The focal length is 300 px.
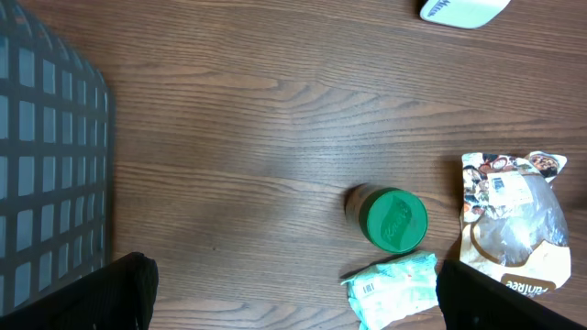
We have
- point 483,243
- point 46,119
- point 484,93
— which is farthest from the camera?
point 484,93

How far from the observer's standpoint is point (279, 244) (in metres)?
0.377

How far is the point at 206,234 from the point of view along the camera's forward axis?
14.49 inches

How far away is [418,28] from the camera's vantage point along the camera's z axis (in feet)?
1.269

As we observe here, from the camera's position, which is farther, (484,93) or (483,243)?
(484,93)

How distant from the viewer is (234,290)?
37.3 centimetres

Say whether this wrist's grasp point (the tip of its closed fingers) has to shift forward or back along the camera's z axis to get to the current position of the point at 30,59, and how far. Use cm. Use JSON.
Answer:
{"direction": "forward", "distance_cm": 9.6}

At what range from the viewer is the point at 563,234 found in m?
0.365

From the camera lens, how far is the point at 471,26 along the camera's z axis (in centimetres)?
37.8

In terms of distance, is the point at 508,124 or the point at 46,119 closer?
the point at 46,119

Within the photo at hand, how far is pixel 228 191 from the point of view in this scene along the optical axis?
0.369 meters

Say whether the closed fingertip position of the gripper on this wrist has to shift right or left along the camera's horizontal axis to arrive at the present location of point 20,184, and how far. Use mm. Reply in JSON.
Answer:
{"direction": "left", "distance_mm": 173}

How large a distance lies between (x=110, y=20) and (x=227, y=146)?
20.4 centimetres

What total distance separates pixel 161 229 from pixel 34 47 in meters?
0.229

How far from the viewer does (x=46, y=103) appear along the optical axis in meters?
0.209

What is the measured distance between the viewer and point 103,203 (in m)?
0.313

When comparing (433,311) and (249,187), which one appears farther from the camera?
(433,311)

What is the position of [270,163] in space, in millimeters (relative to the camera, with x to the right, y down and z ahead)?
(-31, -3, 373)

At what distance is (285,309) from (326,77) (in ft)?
0.984

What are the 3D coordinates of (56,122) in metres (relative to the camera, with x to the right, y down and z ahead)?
(-0.179, -0.033, 0.221)

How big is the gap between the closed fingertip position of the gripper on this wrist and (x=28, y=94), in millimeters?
212

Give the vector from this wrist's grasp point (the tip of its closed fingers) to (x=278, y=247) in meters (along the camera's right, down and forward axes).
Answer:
(-0.020, 0.070, 0.281)

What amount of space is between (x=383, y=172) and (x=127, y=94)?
1.087 feet

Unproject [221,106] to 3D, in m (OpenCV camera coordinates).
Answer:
(-0.090, -0.073, 0.366)

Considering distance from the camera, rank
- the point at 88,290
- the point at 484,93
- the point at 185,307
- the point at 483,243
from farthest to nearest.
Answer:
the point at 484,93, the point at 185,307, the point at 483,243, the point at 88,290

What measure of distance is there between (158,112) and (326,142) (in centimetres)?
20.9
